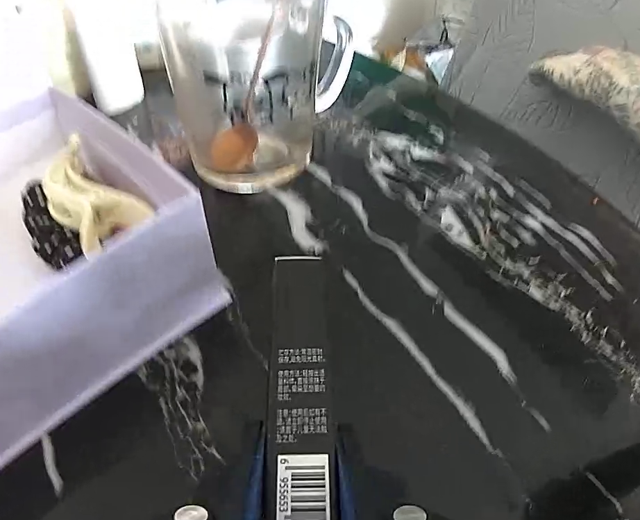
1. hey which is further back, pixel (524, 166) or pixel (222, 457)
Pixel (524, 166) is the more distant one.
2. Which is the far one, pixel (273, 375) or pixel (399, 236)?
Probably pixel (399, 236).
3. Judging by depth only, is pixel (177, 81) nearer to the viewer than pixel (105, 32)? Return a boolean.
True
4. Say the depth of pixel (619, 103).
Looks like 29.1 cm.
